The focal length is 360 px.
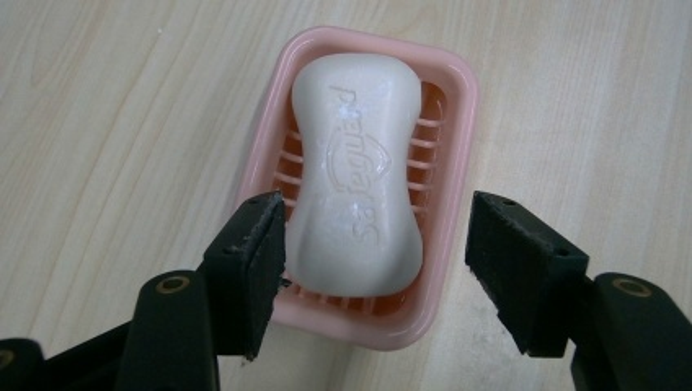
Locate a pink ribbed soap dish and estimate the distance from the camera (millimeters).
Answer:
[452, 163], 138 millimeters

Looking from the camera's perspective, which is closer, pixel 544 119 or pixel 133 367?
pixel 133 367

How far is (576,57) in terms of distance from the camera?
6.92 inches

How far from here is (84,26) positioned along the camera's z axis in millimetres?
188

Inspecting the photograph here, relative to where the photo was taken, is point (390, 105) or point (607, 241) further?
point (607, 241)

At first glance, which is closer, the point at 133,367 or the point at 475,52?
the point at 133,367

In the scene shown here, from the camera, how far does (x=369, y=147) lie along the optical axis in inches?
4.84

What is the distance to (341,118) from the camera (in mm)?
124

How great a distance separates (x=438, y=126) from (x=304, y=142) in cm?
6.1

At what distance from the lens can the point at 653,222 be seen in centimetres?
16.3

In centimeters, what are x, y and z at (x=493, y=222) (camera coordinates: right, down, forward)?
(3.7, 0.7, 8.8)

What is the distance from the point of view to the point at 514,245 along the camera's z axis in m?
0.08

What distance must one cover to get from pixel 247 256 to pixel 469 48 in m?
0.16

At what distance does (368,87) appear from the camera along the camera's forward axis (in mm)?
125

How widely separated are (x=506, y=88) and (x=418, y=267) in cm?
10.7

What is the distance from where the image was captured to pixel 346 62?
0.422 feet

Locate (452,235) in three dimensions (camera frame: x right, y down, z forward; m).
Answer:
(0.041, 0.015, 0.135)

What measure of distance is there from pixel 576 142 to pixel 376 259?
122mm
